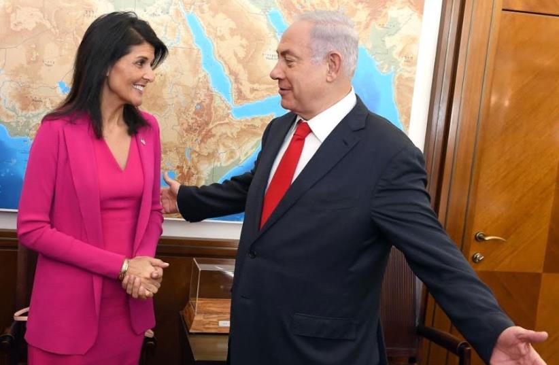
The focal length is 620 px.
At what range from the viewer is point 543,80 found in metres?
3.51

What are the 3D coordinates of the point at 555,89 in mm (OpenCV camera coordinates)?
(1591, -536, 3543)

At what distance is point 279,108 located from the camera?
3283 millimetres

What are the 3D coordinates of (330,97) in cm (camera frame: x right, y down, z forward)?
(17, -29, 209)

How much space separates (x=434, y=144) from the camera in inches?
134

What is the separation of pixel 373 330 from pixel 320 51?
95 centimetres

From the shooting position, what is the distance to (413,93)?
135 inches

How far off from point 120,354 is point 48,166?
73cm

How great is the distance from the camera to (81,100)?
7.40 ft

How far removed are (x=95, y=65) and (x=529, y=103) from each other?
96.4 inches

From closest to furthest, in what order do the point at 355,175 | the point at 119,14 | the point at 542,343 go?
the point at 355,175 < the point at 119,14 < the point at 542,343

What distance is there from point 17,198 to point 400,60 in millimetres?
2116

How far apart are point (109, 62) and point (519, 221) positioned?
2.51 meters

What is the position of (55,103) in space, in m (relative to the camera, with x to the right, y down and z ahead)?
(-1.09, -0.39, 3.01)

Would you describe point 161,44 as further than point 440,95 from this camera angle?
No

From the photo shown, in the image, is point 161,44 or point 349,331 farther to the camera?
point 161,44

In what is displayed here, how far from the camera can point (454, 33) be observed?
10.9ft

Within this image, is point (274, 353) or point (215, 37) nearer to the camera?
point (274, 353)

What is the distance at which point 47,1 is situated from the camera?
292cm

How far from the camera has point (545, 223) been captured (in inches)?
143

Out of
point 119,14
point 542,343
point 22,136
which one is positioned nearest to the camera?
point 119,14

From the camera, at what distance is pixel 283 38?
84.9 inches

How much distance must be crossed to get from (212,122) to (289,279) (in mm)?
1469
